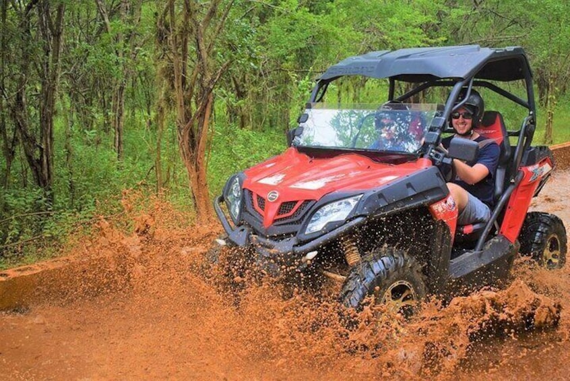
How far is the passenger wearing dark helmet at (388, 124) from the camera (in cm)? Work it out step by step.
Edges: (388, 102), (388, 150)
Physical size ≈ 34.4 cm
Size in the image = 150 - 102 = 48 px
Focal length ≈ 570 px
Depth = focal length · physical size / size in the image = 570 · 34.4 / 48 = 408.5 cm
